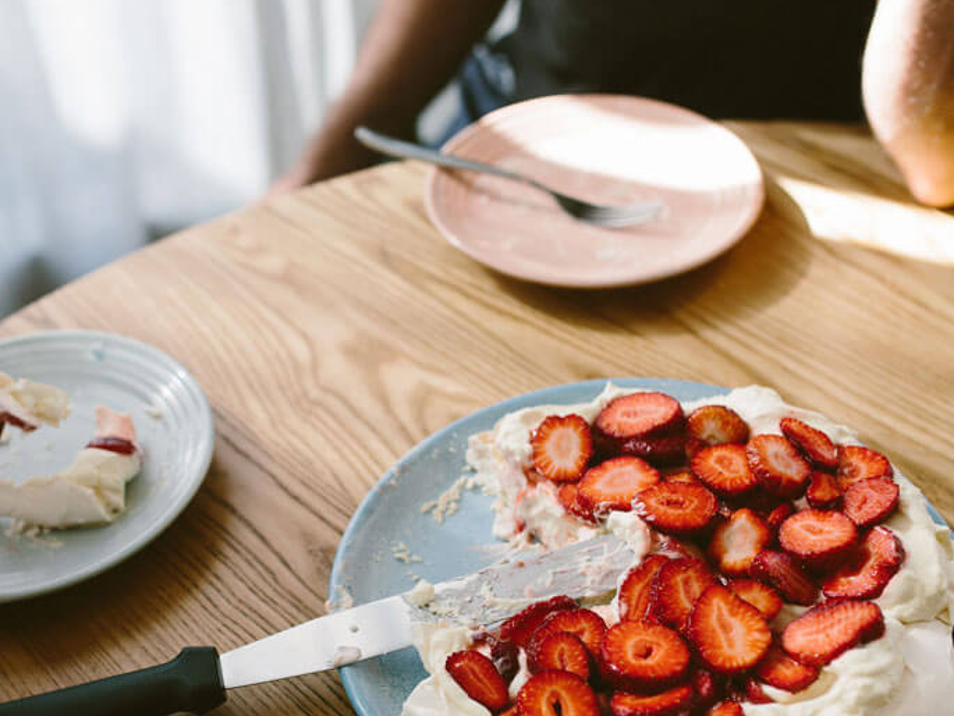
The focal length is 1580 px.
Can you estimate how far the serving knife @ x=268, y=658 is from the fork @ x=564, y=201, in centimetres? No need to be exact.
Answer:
About 39 cm
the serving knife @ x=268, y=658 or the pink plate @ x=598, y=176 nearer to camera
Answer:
The serving knife
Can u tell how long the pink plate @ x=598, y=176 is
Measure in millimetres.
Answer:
About 208 mm
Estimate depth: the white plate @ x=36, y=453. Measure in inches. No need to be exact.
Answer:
About 34 in
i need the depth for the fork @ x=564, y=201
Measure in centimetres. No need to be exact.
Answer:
About 97 cm
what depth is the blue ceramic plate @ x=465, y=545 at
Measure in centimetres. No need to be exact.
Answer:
About 78 cm
